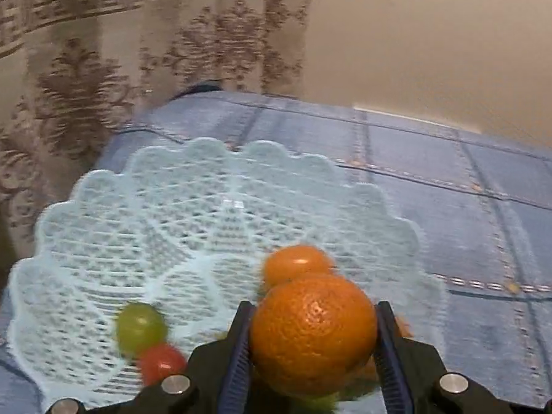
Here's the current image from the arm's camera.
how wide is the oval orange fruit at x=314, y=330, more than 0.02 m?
yes
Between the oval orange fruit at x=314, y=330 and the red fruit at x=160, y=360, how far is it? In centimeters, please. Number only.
10.0
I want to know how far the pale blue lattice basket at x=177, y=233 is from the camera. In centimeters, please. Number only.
24.2
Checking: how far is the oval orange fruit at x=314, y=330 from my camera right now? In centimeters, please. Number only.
9.5
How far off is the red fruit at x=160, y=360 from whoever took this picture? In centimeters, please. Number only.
15.6
